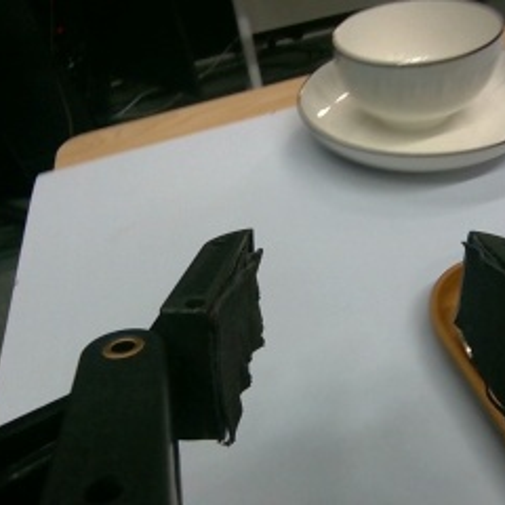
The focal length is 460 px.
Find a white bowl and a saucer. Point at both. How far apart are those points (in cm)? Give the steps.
White bowl: at (417, 47), depth ≈ 35.5 cm
Saucer: at (487, 131), depth ≈ 32.8 cm
Offset in the image plane ≈ 8.5 cm
Depth offset = 35.5 − 32.8 = 2.7 cm
Distance = √(offset in the image plane² + depth offset²) = √(8.5² + 2.7²) = 8.9 cm
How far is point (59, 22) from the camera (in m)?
1.624
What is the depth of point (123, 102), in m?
1.897
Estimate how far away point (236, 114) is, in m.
0.445
